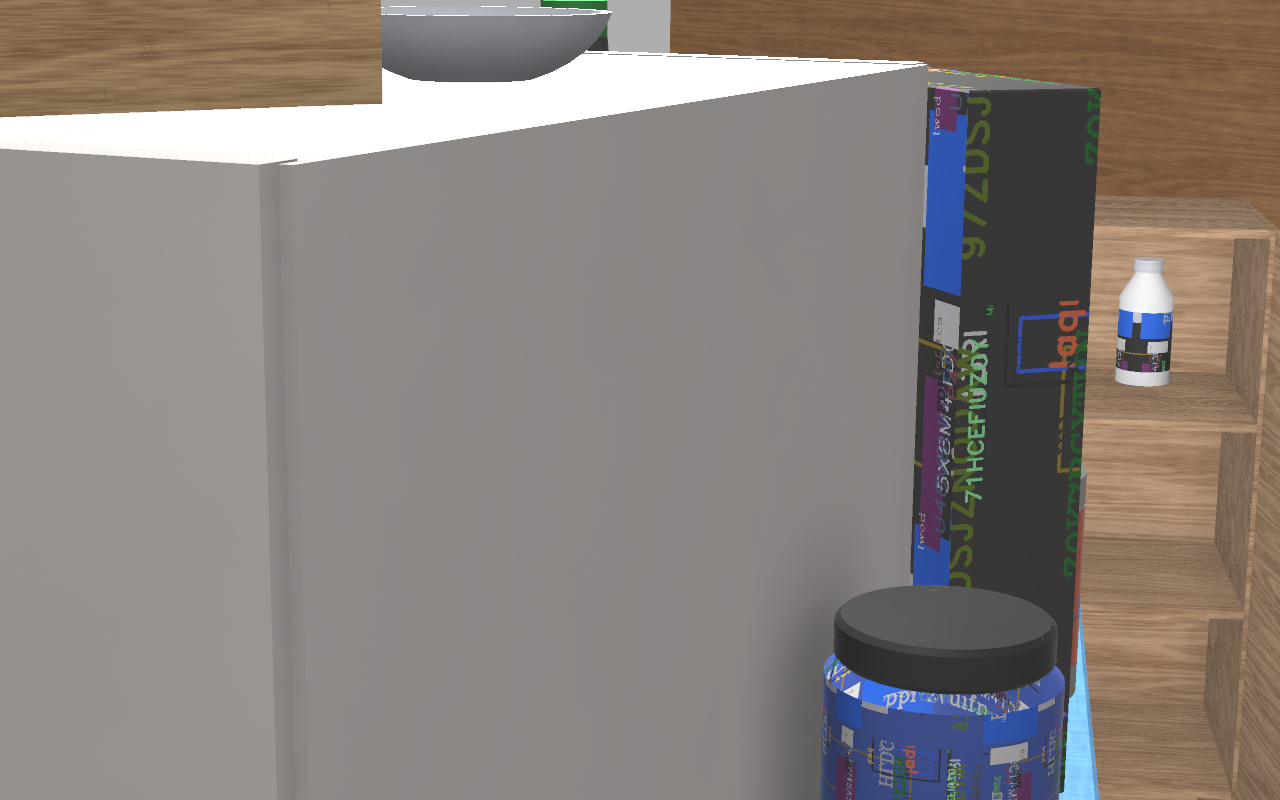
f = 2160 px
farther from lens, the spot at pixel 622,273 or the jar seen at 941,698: The jar seen at 941,698.
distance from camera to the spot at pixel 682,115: 59.4 centimetres.
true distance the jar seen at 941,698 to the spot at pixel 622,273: 19.8 centimetres.
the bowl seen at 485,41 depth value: 64.7 centimetres.
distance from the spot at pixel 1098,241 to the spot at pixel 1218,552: 36.8 centimetres.
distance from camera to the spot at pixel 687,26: 634.1 centimetres.
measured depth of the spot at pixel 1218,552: 238.1 centimetres.
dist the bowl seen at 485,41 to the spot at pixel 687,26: 578.2 centimetres.
